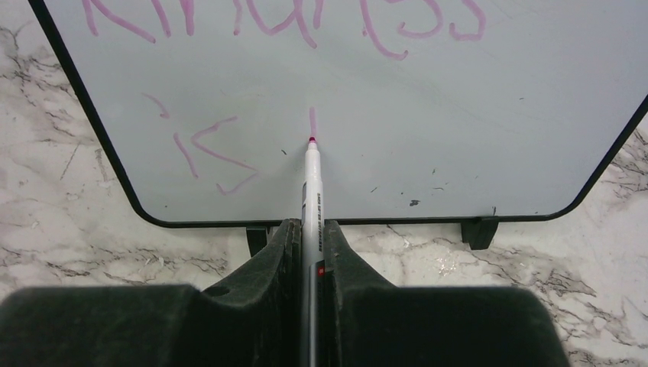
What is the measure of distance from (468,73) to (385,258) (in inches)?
5.65

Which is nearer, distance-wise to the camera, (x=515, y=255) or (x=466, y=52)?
(x=466, y=52)

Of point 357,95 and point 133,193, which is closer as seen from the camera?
point 357,95

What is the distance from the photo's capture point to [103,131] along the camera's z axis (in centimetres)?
17.6

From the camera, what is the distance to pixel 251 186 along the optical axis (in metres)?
0.207

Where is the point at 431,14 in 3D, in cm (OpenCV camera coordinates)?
(4.7, -7.6, 14.6)

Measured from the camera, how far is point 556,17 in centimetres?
14.7

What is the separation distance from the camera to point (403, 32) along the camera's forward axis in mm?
151

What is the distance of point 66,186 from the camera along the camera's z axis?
24.5cm

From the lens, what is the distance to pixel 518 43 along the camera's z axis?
0.155m

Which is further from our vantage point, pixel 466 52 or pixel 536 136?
pixel 536 136

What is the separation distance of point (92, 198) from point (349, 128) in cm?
20.1

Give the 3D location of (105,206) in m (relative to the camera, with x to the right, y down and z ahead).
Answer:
(-0.164, 0.015, 0.244)

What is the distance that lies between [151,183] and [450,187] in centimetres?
18.7

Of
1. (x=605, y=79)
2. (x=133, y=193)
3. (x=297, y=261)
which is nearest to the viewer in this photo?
(x=297, y=261)

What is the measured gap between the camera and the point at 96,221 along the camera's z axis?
241 millimetres

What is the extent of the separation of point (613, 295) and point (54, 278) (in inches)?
16.55

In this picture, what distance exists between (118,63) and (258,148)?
77 mm

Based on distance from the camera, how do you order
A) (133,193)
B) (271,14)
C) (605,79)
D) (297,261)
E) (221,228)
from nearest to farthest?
(297,261), (271,14), (605,79), (133,193), (221,228)

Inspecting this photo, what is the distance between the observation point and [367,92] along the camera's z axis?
0.169 metres

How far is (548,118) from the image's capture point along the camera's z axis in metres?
0.181

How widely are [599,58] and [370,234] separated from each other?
0.169m

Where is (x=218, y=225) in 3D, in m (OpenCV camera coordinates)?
(-0.073, 0.027, 0.227)
